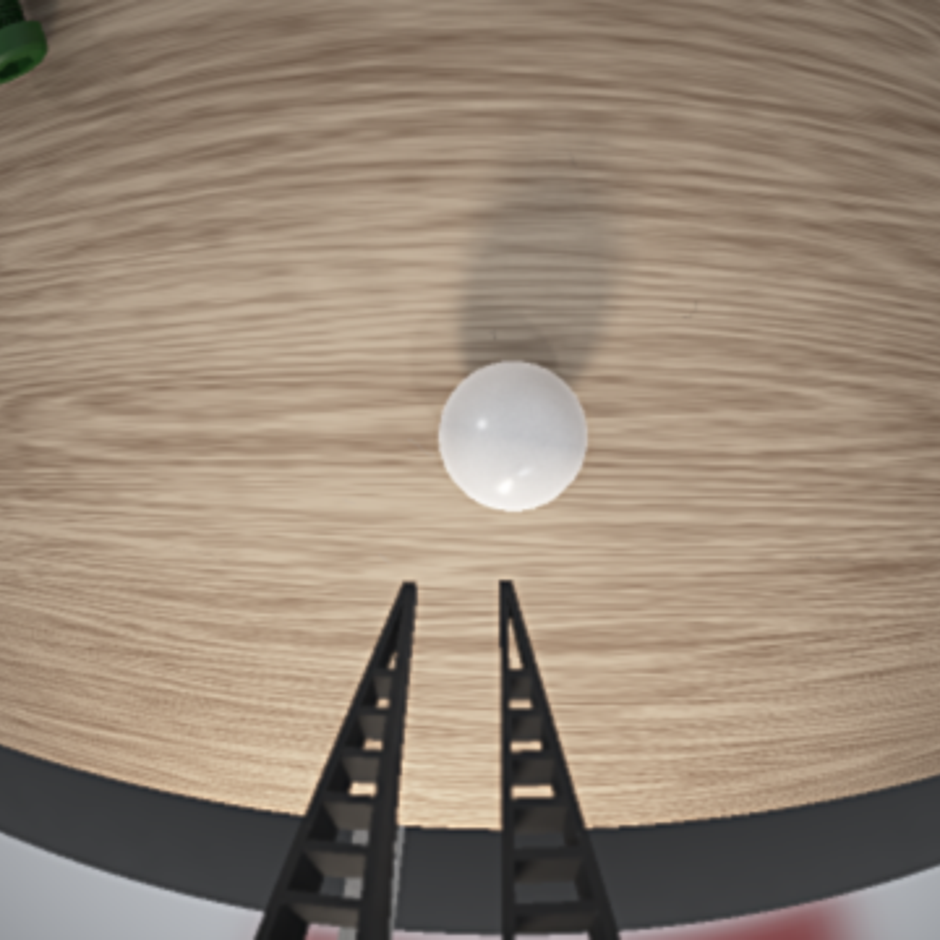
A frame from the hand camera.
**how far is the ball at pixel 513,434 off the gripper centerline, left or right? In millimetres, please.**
Right: 13 millimetres

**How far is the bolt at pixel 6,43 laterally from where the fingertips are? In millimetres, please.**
Left: 133 millimetres

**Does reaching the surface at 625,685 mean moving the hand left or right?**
Right

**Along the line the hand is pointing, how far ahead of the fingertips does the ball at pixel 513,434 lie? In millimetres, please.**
39 millimetres

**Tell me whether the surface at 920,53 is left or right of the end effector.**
Right

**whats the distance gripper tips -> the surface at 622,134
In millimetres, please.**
127 millimetres

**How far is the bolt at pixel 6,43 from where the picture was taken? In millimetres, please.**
105 millimetres

